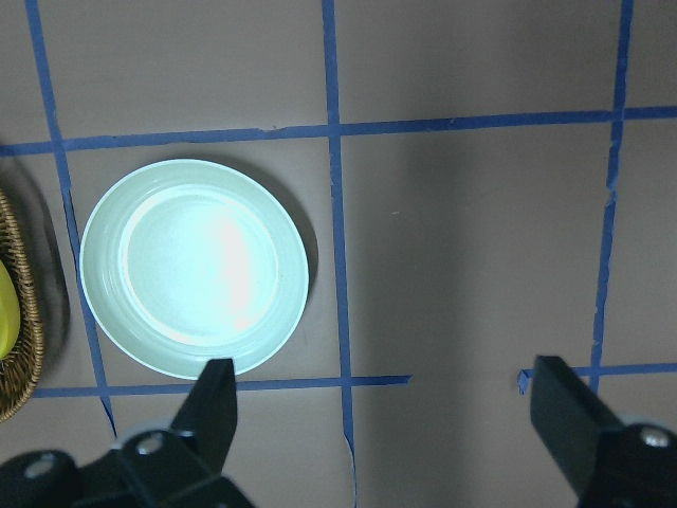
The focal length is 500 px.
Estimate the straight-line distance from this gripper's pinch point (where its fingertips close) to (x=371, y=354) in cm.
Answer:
31.9

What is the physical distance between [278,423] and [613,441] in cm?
42.5

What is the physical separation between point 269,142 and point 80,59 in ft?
0.548

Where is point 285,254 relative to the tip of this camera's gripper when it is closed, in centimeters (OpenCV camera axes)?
(-6.6, -3.7, 27.6)

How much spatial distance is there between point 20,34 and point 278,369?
362mm

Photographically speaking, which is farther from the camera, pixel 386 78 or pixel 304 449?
pixel 304 449

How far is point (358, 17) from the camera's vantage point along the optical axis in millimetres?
396

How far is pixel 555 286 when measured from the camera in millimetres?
454

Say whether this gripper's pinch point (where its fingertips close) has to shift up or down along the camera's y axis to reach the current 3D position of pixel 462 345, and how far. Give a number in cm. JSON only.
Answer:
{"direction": "down", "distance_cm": 5.0}

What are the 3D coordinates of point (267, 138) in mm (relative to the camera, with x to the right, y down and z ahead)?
(-68, -97, 421)

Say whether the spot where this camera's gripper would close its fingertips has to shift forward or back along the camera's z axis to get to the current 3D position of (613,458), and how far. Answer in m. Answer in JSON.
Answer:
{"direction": "back", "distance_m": 0.057}

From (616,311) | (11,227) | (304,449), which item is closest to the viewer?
(11,227)

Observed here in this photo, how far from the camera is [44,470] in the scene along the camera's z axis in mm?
93

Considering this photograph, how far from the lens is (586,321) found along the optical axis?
1.516 ft

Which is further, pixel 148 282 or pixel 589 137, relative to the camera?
pixel 148 282

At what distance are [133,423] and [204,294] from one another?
16.2cm

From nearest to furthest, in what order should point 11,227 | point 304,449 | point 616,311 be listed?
1. point 11,227
2. point 616,311
3. point 304,449

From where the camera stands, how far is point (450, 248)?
1.459ft

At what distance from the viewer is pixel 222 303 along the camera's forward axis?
1.491 ft

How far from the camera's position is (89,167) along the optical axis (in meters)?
0.429

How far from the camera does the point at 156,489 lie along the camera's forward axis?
3.44 inches

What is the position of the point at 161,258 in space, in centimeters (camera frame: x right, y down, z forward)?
(-16.7, 0.6, 44.4)

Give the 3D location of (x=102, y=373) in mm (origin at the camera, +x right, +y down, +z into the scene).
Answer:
(-238, 117, 480)

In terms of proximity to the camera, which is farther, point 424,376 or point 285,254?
point 424,376

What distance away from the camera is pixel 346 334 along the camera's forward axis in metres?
0.468

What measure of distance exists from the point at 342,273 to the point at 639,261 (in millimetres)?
269

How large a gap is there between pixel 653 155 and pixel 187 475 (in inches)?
18.06
